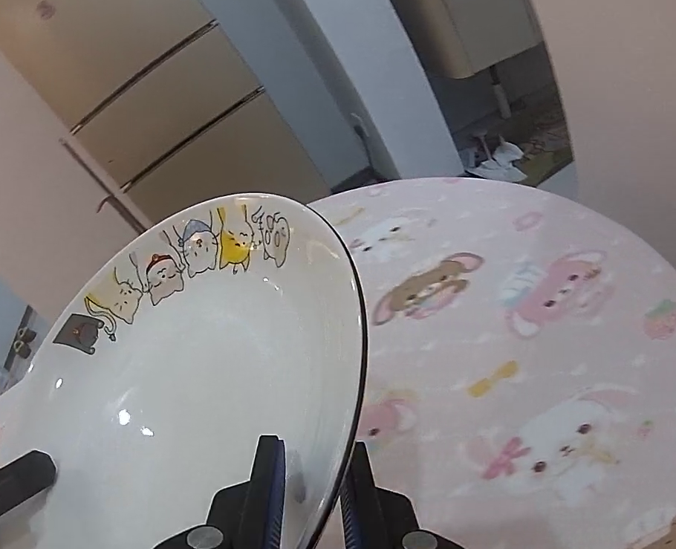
The z-distance from the camera to the point at column 222, row 143 is 1289 mm.
The camera is separated from the point at column 235, row 255 by 194 mm.
In camera coordinates, the point at column 403, row 162 has a depth of 1578 mm.
As the crow flies, the point at column 327, row 138 to the point at column 222, row 143 is 711 mm.
The estimated depth of the point at column 309, row 417 from the camera is 132 mm.
In the comparison between the point at column 327, row 138 and the point at column 137, row 115, the closer to the camera is the point at column 137, row 115.
